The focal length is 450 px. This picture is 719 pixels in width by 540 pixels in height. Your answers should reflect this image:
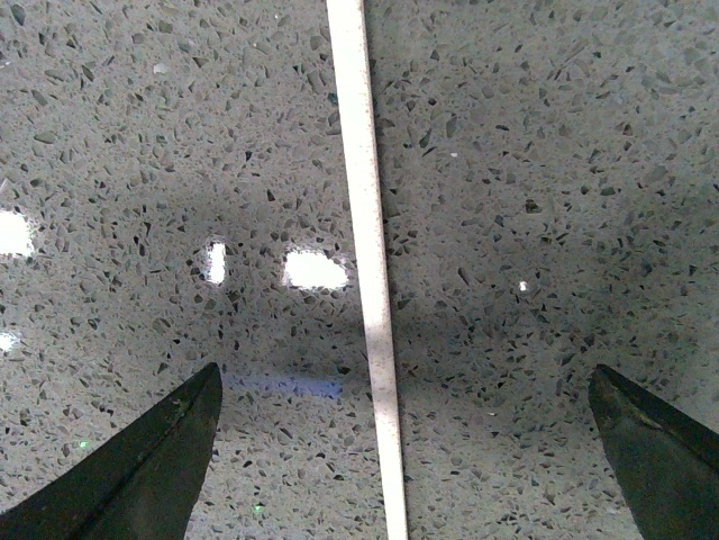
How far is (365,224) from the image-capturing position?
0.317 ft

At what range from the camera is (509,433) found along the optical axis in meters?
0.113

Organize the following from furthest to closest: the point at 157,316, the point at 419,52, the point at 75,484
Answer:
the point at 157,316
the point at 419,52
the point at 75,484

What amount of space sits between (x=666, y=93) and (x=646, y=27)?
1.3 cm

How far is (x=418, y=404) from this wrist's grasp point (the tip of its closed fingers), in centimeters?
1.7

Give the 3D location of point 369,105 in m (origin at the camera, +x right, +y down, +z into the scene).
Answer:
(0.002, -0.034, 0.090)

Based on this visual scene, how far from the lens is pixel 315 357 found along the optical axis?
0.110m

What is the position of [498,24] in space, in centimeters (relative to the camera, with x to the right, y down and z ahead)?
(2.7, -4.8, 8.6)

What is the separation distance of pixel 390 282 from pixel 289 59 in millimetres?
52

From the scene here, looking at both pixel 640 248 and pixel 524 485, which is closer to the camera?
pixel 640 248

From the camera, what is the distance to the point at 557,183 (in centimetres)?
9.4

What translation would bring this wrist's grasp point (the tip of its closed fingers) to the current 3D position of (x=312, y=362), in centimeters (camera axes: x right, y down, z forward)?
(-2.0, -0.1, 1.0)

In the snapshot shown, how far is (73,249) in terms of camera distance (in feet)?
0.345

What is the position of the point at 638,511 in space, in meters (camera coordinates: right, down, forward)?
(0.054, 0.046, 0.086)

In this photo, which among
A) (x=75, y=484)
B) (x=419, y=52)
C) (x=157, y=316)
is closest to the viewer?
(x=75, y=484)

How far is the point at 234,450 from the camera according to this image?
4.73 inches

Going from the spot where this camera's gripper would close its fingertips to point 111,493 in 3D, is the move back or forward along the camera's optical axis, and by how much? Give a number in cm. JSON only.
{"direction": "back", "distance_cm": 3.8}

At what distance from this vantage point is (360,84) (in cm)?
8.8

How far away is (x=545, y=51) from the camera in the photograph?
86mm

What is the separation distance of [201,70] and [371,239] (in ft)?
0.162

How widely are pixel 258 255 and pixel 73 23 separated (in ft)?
0.196

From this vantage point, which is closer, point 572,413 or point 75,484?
point 75,484

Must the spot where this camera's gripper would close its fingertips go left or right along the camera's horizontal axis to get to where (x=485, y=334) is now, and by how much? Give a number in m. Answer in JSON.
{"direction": "right", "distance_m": 0.022}

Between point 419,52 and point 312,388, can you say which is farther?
point 312,388

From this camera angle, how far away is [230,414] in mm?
117

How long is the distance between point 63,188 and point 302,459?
0.089m

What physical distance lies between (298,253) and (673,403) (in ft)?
0.321
